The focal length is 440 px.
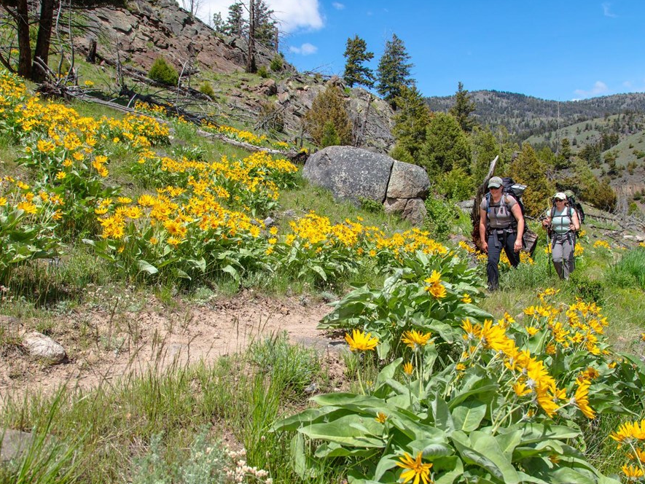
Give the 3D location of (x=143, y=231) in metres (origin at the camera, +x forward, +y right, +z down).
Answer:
(4.25, -1.65, -0.10)

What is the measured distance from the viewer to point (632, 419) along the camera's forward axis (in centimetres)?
244

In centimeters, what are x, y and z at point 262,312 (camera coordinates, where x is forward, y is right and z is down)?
(441, -58, 69)

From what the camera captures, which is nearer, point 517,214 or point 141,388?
point 141,388

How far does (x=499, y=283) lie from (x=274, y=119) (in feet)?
49.3

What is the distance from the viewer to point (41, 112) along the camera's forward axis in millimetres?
7104

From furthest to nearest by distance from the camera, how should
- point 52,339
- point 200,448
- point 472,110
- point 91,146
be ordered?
point 472,110 → point 91,146 → point 52,339 → point 200,448

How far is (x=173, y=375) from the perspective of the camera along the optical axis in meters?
2.47

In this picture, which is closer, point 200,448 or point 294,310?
point 200,448

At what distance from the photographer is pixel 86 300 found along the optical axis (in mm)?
3617

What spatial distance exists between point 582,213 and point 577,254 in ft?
8.77

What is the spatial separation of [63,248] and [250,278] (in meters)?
1.70

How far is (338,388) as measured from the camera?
2844 millimetres

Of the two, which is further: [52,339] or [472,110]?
[472,110]

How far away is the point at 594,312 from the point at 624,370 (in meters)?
1.16

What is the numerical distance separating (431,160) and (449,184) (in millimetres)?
8558

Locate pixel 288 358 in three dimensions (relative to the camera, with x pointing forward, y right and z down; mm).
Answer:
(2802, -202, 726)

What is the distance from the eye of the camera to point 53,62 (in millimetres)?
19868

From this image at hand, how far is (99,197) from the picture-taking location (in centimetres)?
499

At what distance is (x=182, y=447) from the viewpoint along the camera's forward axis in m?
1.90

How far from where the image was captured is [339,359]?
3.31m

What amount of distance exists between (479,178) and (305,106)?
1250 cm

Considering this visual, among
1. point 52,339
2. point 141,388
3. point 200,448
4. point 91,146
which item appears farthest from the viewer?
point 91,146
